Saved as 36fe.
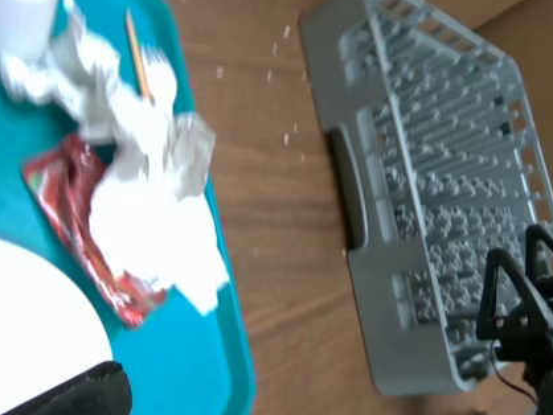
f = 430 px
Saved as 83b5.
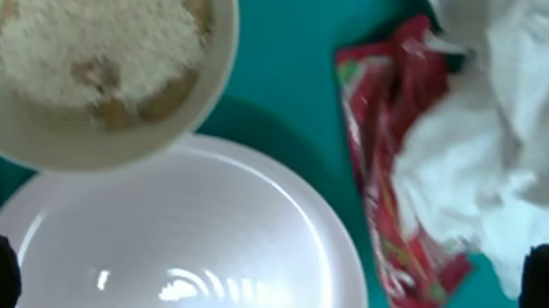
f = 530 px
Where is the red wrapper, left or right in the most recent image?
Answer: right
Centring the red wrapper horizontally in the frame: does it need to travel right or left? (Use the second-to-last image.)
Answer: right
